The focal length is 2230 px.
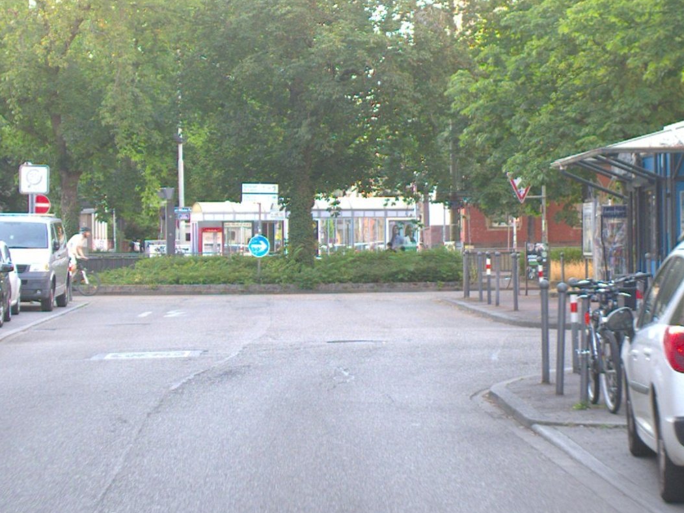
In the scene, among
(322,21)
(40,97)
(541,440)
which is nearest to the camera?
(541,440)

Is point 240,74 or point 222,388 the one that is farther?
point 240,74

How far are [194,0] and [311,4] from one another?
19.2 ft

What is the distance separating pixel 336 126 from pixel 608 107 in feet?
54.3

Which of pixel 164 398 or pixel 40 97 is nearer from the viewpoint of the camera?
pixel 164 398

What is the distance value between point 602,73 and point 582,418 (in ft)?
108

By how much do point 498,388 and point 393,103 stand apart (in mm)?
39925

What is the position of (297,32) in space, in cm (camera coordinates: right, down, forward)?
(-121, -606, 6066)

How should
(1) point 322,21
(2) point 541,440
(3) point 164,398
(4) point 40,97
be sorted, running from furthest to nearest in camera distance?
1. (4) point 40,97
2. (1) point 322,21
3. (3) point 164,398
4. (2) point 541,440

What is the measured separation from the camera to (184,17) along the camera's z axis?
63528mm

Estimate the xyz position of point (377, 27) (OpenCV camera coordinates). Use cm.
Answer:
(100, -632, 6195)

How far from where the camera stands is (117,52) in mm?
71838

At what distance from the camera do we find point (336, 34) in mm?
63129

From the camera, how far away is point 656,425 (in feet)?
47.6

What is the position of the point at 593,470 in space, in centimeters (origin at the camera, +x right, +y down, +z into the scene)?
(167, 141, 1484)

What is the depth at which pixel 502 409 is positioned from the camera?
20092 millimetres

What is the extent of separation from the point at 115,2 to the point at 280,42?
5812 mm

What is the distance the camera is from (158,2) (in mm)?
63887

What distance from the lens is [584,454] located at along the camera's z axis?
1572 cm

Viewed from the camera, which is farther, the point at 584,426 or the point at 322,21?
the point at 322,21

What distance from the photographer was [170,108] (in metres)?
61.8

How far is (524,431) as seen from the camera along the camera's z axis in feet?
57.8

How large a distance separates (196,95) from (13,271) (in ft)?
89.4
